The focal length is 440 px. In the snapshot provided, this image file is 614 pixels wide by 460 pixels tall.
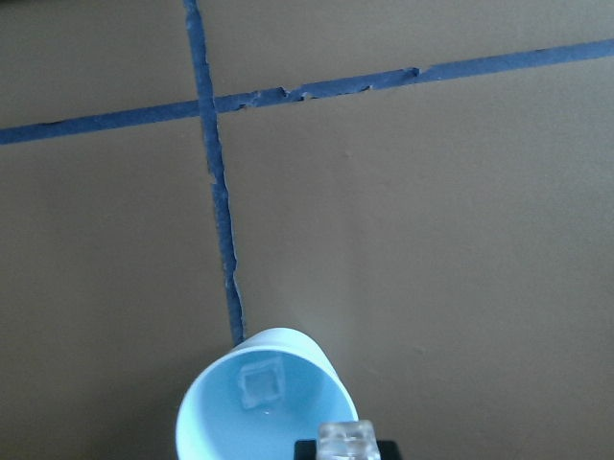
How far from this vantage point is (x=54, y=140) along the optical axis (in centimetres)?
27.0

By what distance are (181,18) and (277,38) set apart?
60mm

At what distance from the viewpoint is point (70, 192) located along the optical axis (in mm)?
270

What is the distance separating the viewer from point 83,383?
0.27 m

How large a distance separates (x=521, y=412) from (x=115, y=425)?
9.70 inches

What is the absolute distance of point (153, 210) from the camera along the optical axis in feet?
0.88

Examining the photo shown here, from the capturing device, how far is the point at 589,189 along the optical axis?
265 millimetres

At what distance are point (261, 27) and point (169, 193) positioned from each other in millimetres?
115

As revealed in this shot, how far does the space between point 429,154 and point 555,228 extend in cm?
8.8

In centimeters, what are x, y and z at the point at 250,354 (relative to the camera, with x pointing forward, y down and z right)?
(26.3, 7.4, -3.4)

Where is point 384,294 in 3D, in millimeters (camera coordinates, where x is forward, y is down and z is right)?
(268, 40, 46)

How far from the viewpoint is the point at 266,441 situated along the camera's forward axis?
0.796 ft

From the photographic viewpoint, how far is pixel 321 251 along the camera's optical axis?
268mm

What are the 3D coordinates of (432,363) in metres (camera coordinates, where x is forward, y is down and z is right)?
(0.267, 0.082, 0.075)

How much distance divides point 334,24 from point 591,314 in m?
0.23

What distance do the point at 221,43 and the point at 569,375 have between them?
29.0cm

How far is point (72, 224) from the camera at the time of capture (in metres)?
0.27

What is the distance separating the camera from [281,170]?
0.27 m
